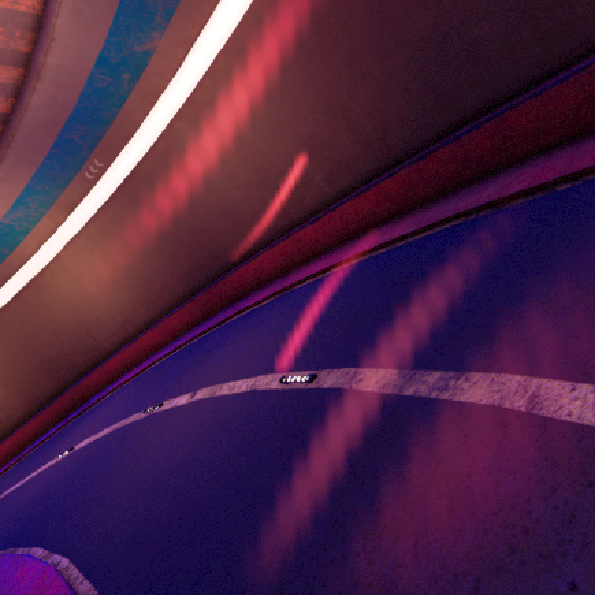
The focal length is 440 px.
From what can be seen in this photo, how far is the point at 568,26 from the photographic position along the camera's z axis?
7.95 meters

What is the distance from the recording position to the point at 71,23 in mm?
12345

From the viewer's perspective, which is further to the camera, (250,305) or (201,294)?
(201,294)

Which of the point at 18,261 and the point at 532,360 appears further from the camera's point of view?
the point at 18,261

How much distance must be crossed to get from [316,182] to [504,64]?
710 centimetres

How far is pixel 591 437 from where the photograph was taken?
401 cm

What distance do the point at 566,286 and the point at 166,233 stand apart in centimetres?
1810

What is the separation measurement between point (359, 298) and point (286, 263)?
7.59 m

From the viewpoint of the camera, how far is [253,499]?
6882 millimetres

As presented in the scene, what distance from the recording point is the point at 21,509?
16.8 m

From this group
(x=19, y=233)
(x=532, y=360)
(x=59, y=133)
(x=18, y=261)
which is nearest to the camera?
(x=532, y=360)

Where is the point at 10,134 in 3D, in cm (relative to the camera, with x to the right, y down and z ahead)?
(-1123, -641, 1637)

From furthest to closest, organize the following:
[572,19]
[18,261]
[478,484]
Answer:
1. [18,261]
2. [572,19]
3. [478,484]

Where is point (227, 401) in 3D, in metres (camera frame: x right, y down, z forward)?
(-1.70, 2.45, 11.01)

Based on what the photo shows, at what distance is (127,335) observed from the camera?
25517 millimetres

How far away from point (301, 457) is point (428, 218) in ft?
23.1

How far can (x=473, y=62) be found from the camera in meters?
9.49

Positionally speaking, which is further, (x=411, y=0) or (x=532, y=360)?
(x=411, y=0)

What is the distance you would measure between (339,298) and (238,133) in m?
7.92

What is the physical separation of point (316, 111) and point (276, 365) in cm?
788

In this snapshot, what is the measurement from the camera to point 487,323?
628cm

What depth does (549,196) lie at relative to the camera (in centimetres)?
797

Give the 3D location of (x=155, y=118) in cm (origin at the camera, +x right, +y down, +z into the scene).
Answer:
(-585, -742, 1719)
